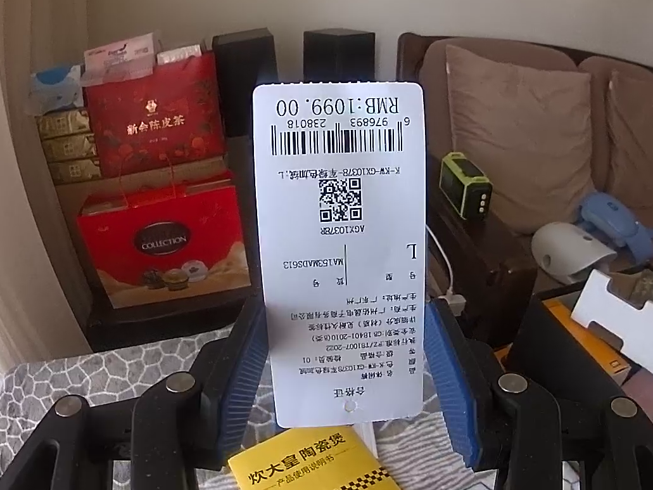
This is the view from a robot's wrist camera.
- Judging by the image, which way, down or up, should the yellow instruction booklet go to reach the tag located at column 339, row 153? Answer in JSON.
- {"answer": "up"}
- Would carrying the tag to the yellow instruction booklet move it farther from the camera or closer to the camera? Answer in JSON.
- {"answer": "farther"}
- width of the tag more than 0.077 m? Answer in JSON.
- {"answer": false}
